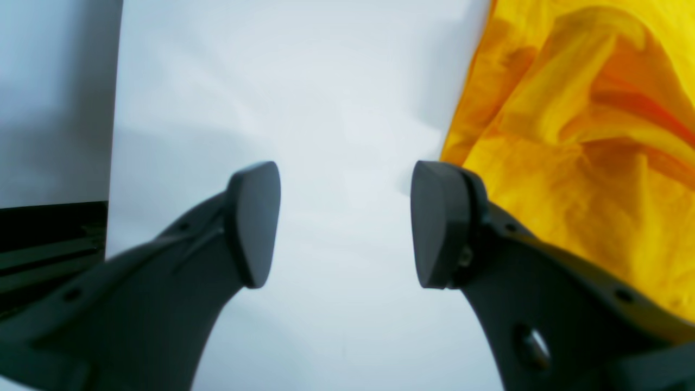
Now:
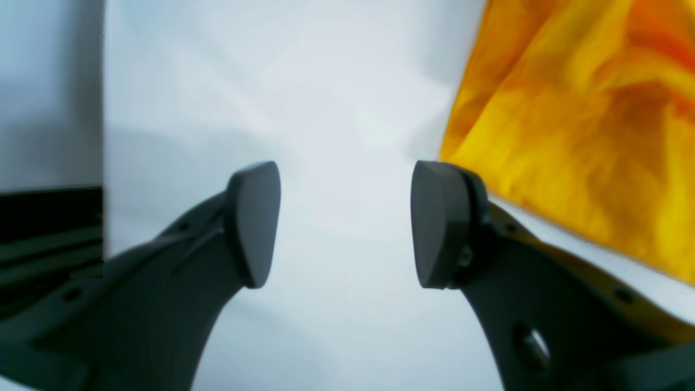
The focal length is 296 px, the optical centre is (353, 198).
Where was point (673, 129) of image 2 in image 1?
[640, 171]
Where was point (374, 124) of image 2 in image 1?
[371, 162]
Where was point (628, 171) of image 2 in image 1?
[602, 208]
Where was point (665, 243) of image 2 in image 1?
[638, 274]
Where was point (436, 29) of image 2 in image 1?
[427, 79]
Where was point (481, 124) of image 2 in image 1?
[468, 164]
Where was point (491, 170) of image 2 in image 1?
hidden
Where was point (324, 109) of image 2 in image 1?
[325, 147]
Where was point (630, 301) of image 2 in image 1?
on the gripper
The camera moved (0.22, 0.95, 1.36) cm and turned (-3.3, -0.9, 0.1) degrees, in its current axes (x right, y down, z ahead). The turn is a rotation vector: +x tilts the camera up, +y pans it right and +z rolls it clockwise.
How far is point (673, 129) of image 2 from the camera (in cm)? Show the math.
Match in image 1: (640, 171)
Lens distortion: too large to triangulate
Depth by eye ≈ 14.0 cm
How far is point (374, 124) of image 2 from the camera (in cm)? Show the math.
Match in image 1: (371, 162)
Lens distortion: small
With the camera's turn undone = (371, 162) rotated by (3.3, 0.9, -0.1) degrees = (376, 144)
Disparity in y = 144 − 124 = 20 px
Pixels from centre = 144 − 198 = -54 px
Depth = (focal length × move down − pixels from centre × move ahead) ÷ disparity = (296 × 0.95 − (-54) × 1.36) ÷ 20 = (281.2 − (-73.44)) ÷ 20 = 354.64 ÷ 20 = 17.7 cm
